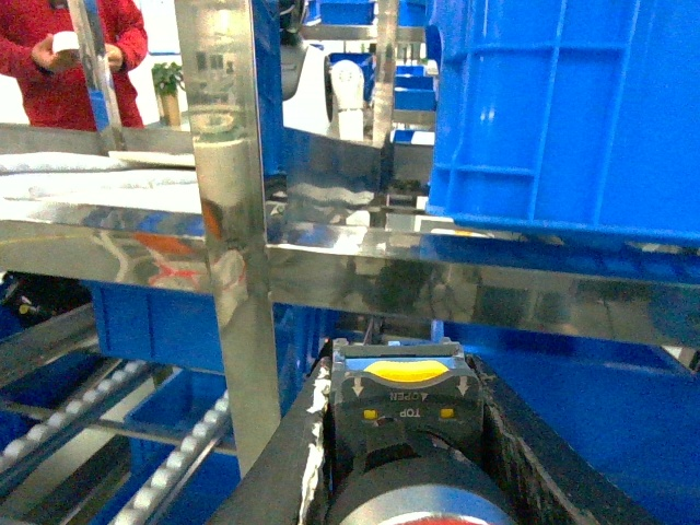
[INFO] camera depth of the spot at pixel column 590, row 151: 19.5 cm
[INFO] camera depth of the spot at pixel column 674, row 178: 19.3 cm
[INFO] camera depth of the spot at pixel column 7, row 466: 58.2 cm
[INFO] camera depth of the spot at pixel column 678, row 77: 18.2 cm
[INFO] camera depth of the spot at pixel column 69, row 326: 97.1 cm
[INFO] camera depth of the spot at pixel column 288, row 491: 6.2 cm
